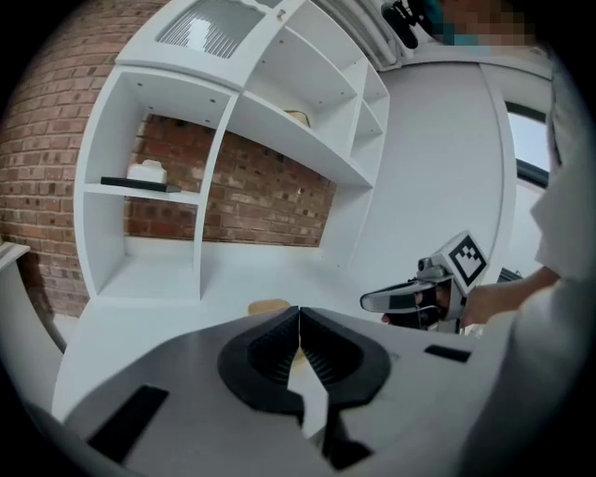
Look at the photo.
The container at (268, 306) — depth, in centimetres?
~34.3 cm.
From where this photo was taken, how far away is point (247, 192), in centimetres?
~61.9 cm.
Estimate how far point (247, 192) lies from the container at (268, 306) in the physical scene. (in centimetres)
~50.5 cm.
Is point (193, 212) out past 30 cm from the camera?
Yes.
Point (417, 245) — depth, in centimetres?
~74.8 cm.
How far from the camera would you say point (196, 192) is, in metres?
~0.483 m.
